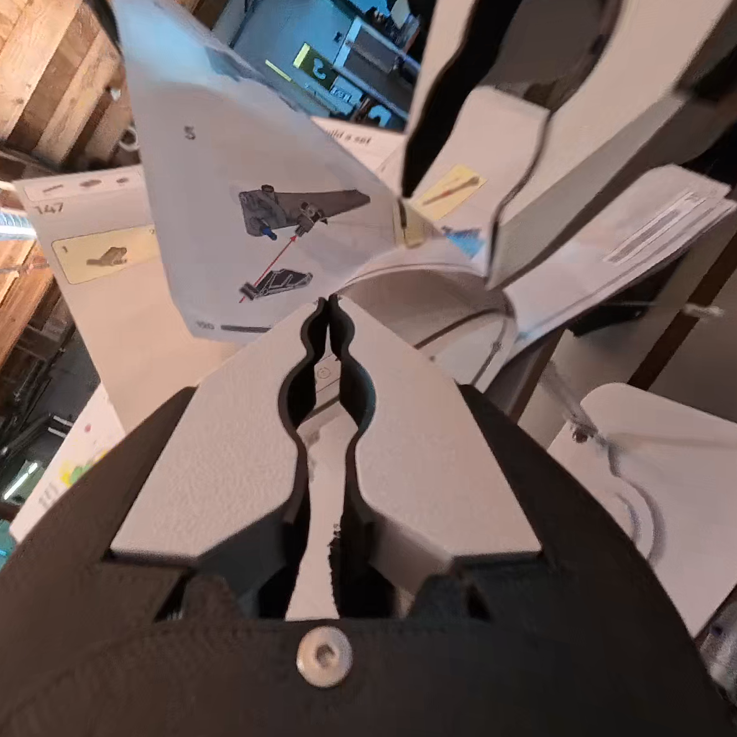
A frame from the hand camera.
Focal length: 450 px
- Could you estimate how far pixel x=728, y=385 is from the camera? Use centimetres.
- approximately 34.5cm
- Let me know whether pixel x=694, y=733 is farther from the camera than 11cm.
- no
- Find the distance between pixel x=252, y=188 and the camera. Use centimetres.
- approximately 16.8cm
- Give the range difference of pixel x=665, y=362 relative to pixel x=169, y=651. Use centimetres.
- approximately 34.4cm
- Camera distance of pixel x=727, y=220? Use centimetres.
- approximately 41.4cm
